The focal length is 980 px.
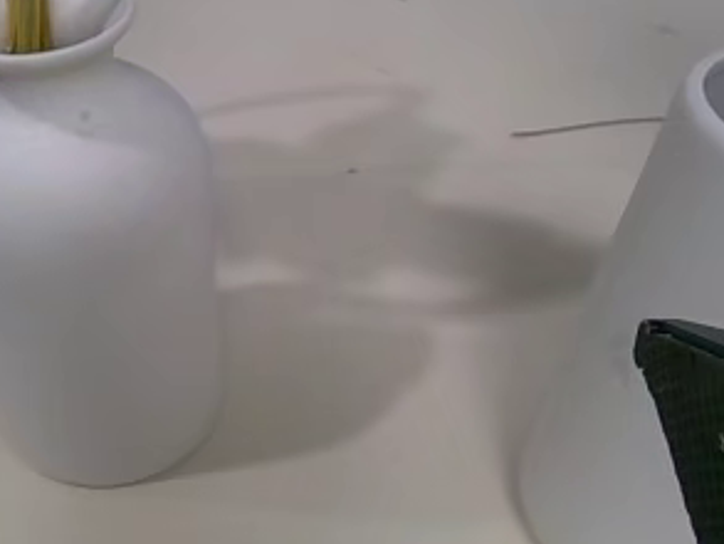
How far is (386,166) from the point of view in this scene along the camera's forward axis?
413mm

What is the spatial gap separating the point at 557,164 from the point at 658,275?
0.680 feet

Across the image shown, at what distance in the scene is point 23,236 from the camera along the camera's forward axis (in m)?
0.225

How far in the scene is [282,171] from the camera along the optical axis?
0.406 m

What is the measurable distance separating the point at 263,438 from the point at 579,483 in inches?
3.86

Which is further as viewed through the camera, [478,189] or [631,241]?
[478,189]

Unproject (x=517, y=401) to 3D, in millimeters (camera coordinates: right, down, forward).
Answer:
(49, 41, 322)

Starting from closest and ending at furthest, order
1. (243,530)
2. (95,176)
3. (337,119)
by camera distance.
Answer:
(95,176) → (243,530) → (337,119)

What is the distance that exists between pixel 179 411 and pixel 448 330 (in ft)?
0.350

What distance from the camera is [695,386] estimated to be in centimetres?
9.5

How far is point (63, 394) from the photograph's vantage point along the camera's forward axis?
0.848ft

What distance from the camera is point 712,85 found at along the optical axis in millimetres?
218

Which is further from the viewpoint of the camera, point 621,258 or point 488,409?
point 488,409

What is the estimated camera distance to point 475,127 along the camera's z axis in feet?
1.441

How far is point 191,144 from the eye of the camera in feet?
0.810

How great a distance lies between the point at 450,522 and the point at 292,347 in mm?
82

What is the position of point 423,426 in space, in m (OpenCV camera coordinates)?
(0.019, 0.048, 0.312)

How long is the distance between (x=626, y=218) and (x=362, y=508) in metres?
0.114

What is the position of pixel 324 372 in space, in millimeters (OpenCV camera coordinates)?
(-13, 33, 326)

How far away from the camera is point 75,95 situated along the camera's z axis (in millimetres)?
218

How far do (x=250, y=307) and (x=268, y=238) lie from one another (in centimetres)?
3.9

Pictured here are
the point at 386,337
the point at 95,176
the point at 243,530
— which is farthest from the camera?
the point at 386,337
